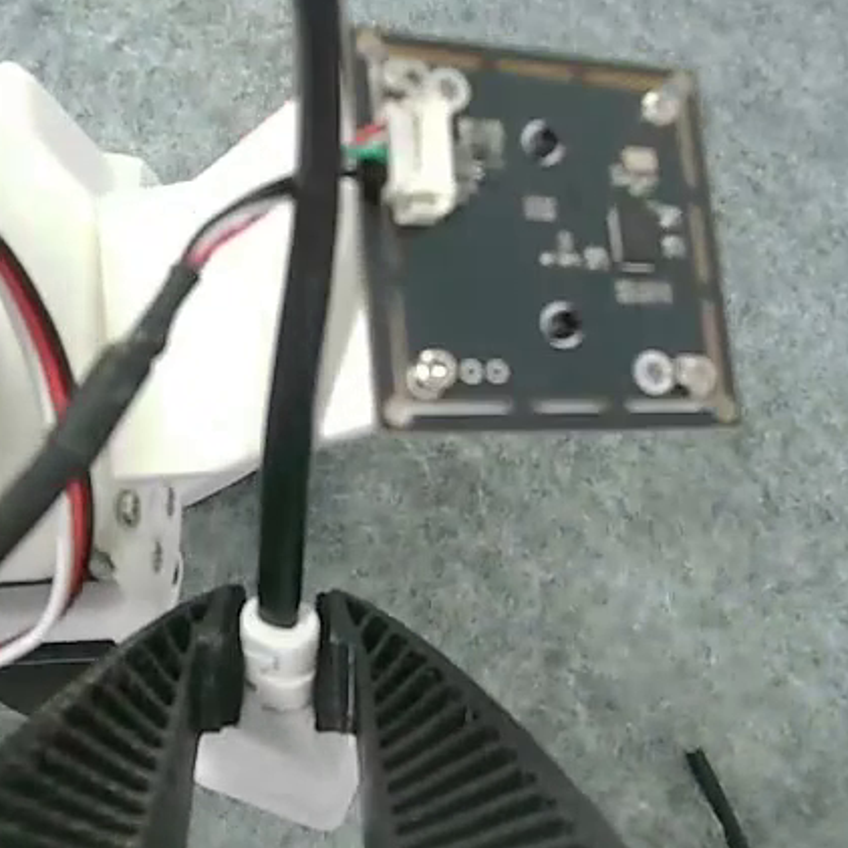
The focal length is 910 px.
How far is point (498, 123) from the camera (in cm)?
8.7
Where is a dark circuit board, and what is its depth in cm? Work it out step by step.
Pixel: (546, 295)
Edges: (530, 52), (558, 428)
Apparent size = sqrt((558 - 530)^2 + (428 - 52)^2) = 377 px
Real size: about 3.7 cm
Distance from the camera = focal length * real size / apparent size = 910 * 3.7 / 377 = 8.9 cm
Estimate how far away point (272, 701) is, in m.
0.129
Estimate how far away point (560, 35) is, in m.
0.290
